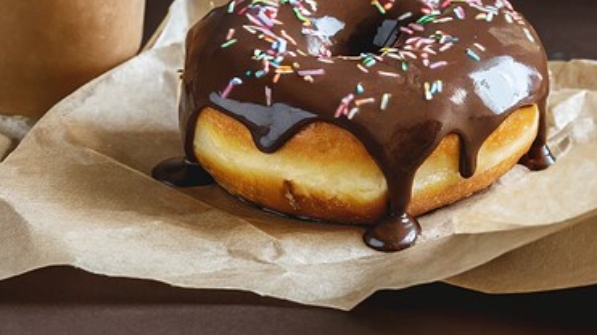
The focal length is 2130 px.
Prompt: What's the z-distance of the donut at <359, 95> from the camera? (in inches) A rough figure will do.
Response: 22 in

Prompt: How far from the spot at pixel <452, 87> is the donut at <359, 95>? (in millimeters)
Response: 26 mm

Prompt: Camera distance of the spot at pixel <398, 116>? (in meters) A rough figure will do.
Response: 0.56 m

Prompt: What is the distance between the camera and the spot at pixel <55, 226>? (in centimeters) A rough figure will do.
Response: 57 cm

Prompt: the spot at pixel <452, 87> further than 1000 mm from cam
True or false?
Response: False

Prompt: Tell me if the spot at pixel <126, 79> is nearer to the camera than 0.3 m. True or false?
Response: False

